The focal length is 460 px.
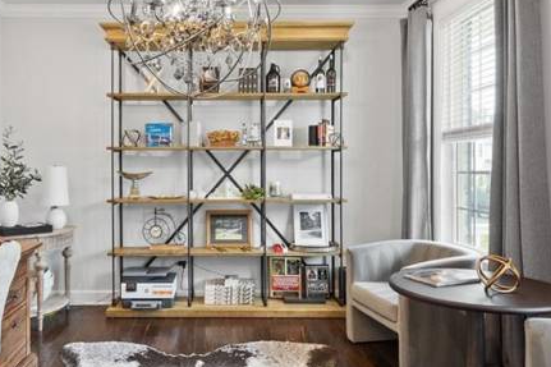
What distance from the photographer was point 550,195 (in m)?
2.65

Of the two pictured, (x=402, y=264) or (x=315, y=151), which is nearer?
(x=402, y=264)

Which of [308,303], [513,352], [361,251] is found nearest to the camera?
[513,352]

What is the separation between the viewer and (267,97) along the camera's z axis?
410 cm

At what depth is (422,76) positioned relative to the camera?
4.01 meters

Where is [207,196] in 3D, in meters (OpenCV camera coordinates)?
(-0.65, 0.11, 4.23)

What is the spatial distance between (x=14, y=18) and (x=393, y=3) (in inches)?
141

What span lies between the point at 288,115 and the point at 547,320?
9.65ft

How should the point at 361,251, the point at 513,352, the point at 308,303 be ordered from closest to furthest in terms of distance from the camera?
the point at 513,352, the point at 361,251, the point at 308,303

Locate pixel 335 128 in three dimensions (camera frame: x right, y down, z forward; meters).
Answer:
(0.55, -0.54, 4.44)

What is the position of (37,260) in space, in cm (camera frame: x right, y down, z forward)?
(-187, 60, 342)

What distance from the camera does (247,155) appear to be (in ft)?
14.3

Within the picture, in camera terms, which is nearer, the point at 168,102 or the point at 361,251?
the point at 361,251

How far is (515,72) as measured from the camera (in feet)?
8.84

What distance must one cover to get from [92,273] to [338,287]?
7.55ft

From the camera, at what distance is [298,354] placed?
3.23 m

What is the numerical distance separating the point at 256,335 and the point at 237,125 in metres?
1.89

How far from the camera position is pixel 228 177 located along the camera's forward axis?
4.30m

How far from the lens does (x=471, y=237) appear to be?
3727 mm

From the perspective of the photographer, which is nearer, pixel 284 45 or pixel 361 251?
pixel 361 251

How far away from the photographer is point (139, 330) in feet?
11.8

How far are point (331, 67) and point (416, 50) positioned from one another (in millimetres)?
749

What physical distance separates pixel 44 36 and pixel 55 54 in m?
0.20
